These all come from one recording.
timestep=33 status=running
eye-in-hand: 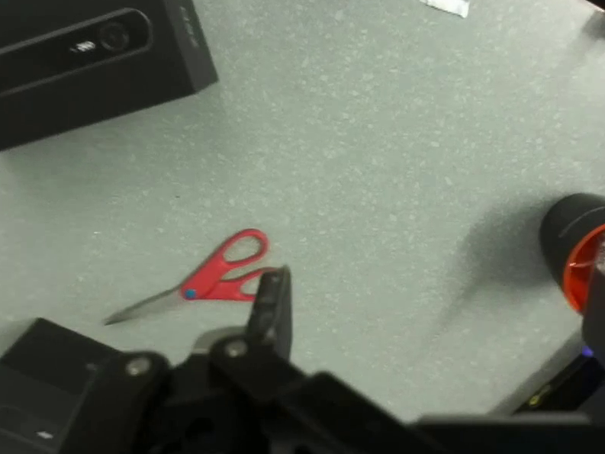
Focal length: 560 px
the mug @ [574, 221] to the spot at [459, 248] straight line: 10.5 cm
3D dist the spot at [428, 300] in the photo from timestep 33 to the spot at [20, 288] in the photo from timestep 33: 38.9 cm
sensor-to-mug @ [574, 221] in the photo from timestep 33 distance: 43.3 cm
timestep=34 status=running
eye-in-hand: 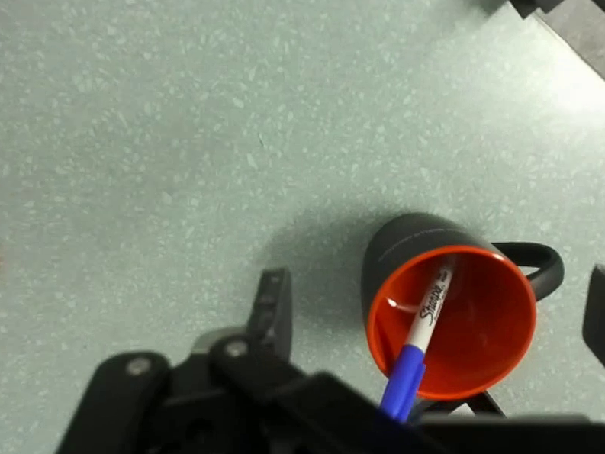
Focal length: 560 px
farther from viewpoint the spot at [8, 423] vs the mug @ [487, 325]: the spot at [8, 423]
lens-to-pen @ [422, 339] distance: 30.1 cm
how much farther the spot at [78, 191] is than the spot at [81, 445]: 26.2 cm
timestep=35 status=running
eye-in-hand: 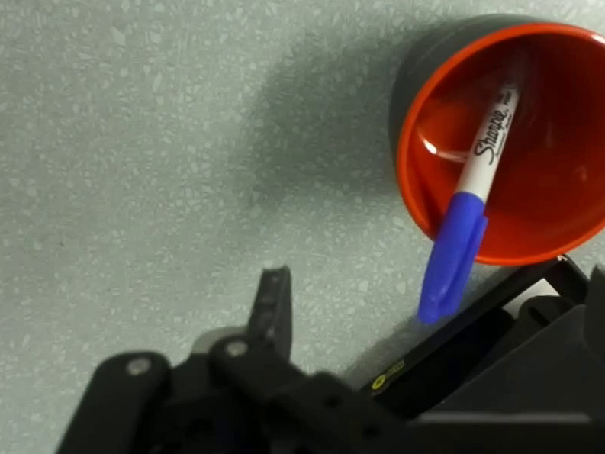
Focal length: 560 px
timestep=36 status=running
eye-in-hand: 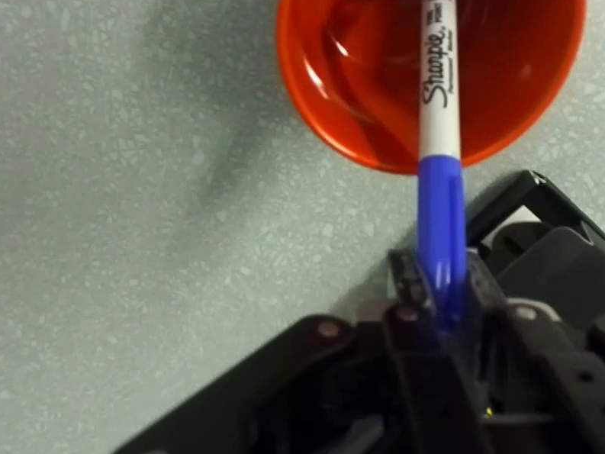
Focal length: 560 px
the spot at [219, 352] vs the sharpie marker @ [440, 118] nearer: the sharpie marker @ [440, 118]
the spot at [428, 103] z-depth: 16.8 cm
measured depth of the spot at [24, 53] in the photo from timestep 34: 32.6 cm
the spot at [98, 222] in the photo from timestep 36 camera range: 29.6 cm
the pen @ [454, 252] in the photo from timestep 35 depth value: 19.3 cm
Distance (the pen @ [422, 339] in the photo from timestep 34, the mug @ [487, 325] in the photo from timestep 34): 4.9 cm
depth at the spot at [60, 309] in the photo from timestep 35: 33.6 cm
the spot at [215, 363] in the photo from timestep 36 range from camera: 35.0 cm
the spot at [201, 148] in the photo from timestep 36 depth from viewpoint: 27.3 cm
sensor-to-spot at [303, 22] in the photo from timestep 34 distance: 32.4 cm
